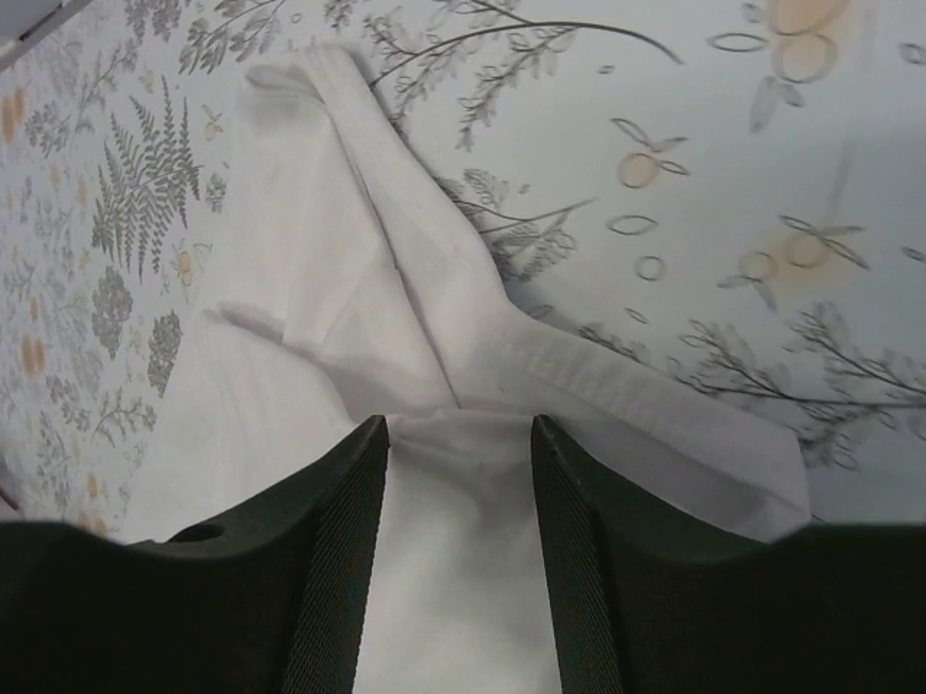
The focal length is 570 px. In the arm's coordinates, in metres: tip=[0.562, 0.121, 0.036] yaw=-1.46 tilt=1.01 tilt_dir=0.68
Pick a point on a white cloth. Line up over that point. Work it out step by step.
White cloth: at (352, 304)
Spot straight below the gripper: (480, 421)
Error right in the image ≈ -0.055 m
Error up in the image ≈ 0.032 m
Image right, in the arm's axes = (cos(yaw), sin(yaw)) = (cos(-1.46), sin(-1.46)) = (0.111, -0.994)
Image up, in the arm's axes = (-sin(yaw), cos(yaw)) = (0.994, 0.111)
Move = error right * image right + error up * image up = -0.055 * (0.111, -0.994) + 0.032 * (0.994, 0.111) = (0.026, 0.058) m
New position = tip + move = (0.562, 0.121) + (0.026, 0.058) = (0.588, 0.179) m
Distance to move = sqrt(0.026^2 + 0.058^2) = 0.064 m
Lined up before the move (within 0.02 m)? 0.064 >= 0.02, so no
